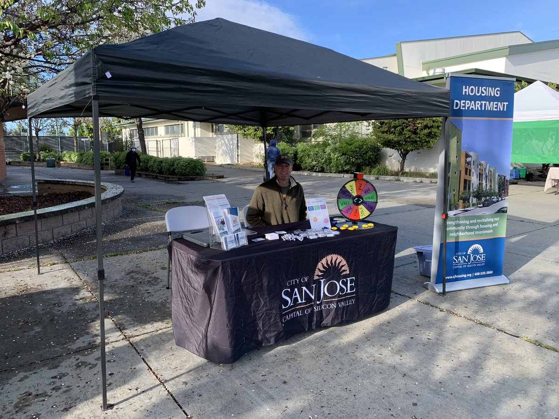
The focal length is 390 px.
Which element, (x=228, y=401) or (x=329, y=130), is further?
(x=329, y=130)

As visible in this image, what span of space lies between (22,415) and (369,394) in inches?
85.2

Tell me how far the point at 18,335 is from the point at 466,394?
3535mm

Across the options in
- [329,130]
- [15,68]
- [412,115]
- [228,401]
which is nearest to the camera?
[228,401]

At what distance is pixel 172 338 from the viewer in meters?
3.36

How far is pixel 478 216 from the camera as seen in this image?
14.4ft

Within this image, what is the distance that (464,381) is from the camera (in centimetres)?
277

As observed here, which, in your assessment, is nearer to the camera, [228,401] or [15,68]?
[228,401]

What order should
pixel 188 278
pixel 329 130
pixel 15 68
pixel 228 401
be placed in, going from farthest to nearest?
pixel 329 130 → pixel 15 68 → pixel 188 278 → pixel 228 401

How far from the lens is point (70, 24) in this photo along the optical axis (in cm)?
730

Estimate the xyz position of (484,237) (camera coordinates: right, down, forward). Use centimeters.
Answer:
(235, 32, 451)

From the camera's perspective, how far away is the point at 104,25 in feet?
25.6

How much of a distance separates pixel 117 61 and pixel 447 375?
3116 mm

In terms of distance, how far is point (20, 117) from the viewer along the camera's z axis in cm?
641

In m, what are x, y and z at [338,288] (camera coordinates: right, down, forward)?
(0.52, 0.69, 3.46)

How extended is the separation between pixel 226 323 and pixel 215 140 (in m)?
30.7

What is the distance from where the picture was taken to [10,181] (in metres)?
16.0

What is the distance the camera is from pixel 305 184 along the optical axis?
15.8m

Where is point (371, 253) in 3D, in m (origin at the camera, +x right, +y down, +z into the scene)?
(0.86, 0.40, 3.64)

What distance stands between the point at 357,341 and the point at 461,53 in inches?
1004

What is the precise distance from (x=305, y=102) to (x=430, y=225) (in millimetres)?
5565

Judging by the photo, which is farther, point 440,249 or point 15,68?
point 15,68

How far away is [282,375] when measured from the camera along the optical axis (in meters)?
2.82
